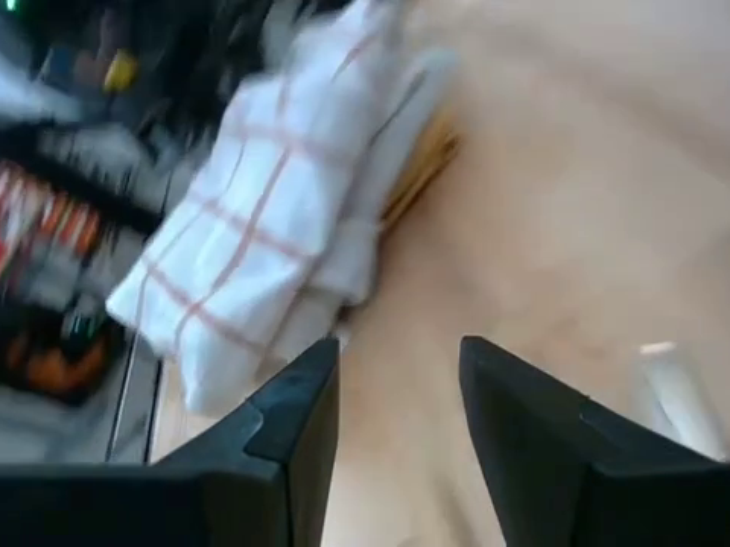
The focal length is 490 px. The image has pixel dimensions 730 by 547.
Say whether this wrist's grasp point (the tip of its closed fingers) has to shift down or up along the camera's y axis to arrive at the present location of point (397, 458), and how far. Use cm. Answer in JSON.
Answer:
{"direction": "down", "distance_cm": 6.7}

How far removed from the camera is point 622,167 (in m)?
0.204

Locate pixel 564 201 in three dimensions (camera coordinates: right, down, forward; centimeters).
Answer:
(8.8, -3.2, 21.8)

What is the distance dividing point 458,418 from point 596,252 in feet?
0.293

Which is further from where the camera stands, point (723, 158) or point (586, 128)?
point (586, 128)

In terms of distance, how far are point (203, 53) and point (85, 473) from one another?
16.00 inches

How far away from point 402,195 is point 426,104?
0.057m

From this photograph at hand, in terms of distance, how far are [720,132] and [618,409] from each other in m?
0.108

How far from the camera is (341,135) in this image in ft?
0.911

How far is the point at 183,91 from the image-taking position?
0.371 metres

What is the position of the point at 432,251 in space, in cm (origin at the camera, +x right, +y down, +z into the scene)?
(3.7, -1.2, 27.4)

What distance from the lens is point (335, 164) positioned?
0.276m

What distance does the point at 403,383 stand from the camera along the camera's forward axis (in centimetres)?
24.7

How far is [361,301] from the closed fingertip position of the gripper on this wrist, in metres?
0.195

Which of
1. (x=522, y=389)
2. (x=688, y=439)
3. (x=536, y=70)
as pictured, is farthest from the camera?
(x=536, y=70)

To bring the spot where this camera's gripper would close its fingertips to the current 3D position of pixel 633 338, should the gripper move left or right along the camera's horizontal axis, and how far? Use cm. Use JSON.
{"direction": "right", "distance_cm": 8.1}

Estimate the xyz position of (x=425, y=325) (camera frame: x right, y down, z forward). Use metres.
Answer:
(0.030, 0.027, 0.253)

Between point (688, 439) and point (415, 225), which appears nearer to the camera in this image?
point (688, 439)

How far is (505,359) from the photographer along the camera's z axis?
0.291 ft

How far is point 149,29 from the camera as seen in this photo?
1.184ft

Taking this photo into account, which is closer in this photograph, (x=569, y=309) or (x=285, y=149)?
(x=569, y=309)

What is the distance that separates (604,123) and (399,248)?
0.421 feet

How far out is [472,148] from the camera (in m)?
0.289

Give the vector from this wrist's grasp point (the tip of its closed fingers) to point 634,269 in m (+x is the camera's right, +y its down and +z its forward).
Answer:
(0.088, -0.020, 0.069)

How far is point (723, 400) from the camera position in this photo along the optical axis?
13.8cm

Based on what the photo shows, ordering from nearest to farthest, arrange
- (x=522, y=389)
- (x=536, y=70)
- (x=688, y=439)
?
1. (x=522, y=389)
2. (x=688, y=439)
3. (x=536, y=70)
